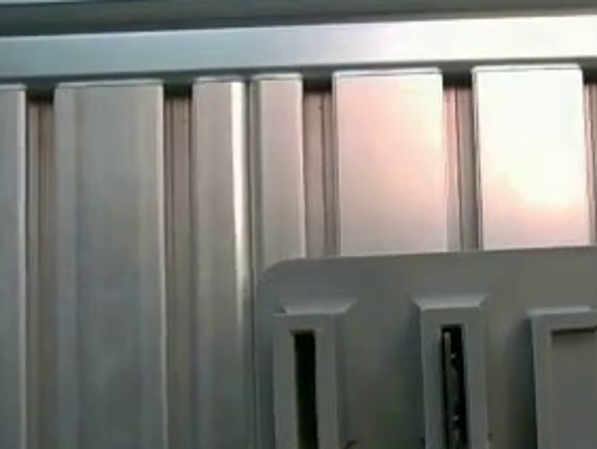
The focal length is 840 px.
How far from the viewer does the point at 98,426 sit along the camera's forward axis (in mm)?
240

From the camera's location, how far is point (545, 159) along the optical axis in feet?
0.75

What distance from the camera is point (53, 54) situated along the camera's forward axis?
0.821ft

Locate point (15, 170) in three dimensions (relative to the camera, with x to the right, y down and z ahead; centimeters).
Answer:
(-7.8, -1.5, 25.0)

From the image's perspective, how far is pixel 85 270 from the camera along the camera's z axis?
0.801 ft

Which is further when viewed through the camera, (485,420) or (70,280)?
(70,280)

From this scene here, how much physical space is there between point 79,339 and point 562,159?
0.14 meters

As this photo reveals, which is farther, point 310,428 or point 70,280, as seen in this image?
point 70,280

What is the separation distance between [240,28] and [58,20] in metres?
0.05

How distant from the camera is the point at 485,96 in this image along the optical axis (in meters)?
0.23

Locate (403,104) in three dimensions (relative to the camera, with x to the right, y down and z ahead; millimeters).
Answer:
(30, -34, 235)

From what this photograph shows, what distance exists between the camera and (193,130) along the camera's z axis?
24.4 cm

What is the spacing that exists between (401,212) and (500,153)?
0.106ft

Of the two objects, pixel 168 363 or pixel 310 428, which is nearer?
pixel 310 428

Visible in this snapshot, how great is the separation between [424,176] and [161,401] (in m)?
0.10

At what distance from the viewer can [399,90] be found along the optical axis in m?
0.24

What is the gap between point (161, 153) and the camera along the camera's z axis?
9.63 inches

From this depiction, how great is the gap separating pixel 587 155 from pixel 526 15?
0.04 m

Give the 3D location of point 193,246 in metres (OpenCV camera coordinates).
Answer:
(-0.028, 0.006, 0.241)

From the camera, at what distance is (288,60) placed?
0.24 meters
